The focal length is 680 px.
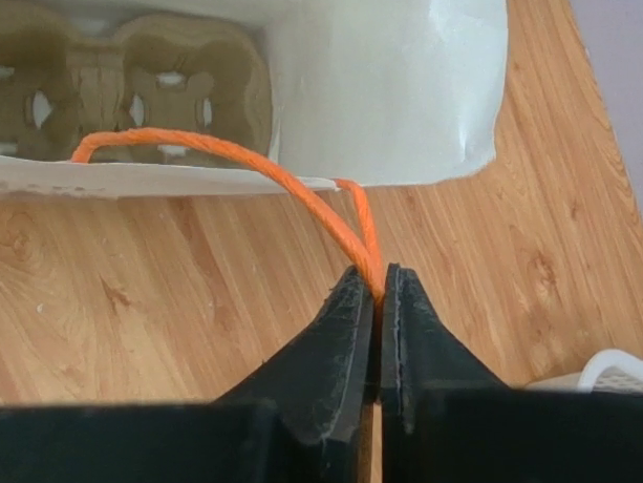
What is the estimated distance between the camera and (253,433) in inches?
1.52

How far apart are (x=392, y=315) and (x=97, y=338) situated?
0.376 m

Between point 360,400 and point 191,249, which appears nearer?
point 360,400

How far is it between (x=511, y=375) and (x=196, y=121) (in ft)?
1.180

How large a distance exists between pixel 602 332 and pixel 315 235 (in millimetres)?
323

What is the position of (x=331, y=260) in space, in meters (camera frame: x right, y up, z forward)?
(0.009, -0.014, 0.522)

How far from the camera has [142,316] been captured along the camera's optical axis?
18.14 inches

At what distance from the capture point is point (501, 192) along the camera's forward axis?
59.9 cm

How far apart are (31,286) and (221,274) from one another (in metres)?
0.120

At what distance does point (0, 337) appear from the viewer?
424 millimetres

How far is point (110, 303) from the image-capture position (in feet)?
1.484

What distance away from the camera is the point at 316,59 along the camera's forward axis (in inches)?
14.98

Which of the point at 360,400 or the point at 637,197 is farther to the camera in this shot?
the point at 637,197

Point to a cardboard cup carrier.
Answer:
(68, 79)

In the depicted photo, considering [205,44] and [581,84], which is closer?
[205,44]

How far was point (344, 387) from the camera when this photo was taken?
0.271 ft

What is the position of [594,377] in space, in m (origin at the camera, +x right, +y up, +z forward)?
(0.206, -0.102, 0.499)

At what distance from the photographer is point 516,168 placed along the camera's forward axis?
60.8 centimetres
